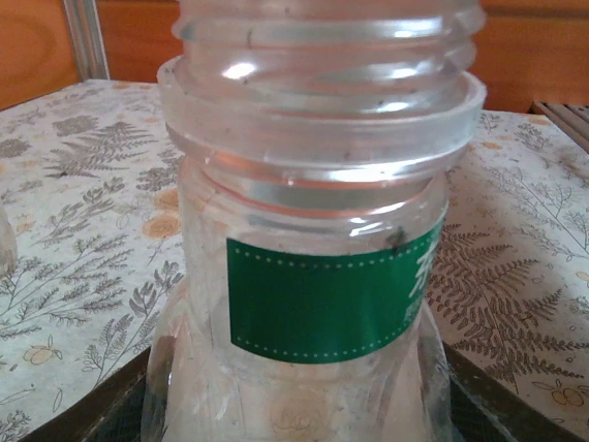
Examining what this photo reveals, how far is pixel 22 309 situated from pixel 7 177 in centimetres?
19.1

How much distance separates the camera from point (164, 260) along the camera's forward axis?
258 millimetres

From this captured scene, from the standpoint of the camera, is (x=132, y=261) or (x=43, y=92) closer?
(x=132, y=261)

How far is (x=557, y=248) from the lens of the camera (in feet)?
0.932

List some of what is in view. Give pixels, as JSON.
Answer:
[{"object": "short bottle", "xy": [310, 282]}]

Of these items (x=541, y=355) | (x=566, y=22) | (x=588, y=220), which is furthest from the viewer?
(x=566, y=22)

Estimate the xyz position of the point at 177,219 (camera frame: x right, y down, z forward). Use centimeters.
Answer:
(-8.7, -0.1, 30.0)

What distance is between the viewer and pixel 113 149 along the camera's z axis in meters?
0.410

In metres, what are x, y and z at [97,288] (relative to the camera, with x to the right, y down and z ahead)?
(-0.115, 0.039, 0.233)

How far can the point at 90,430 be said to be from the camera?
5.9 centimetres

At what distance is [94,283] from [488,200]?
306 mm

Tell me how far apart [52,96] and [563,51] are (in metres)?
0.734

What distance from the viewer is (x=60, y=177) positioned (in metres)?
0.353

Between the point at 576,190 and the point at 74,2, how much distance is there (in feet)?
2.445

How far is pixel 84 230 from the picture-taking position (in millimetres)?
283

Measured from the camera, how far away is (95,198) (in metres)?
0.323

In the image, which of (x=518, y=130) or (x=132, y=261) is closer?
(x=132, y=261)

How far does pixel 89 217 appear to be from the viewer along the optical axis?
29.8 centimetres
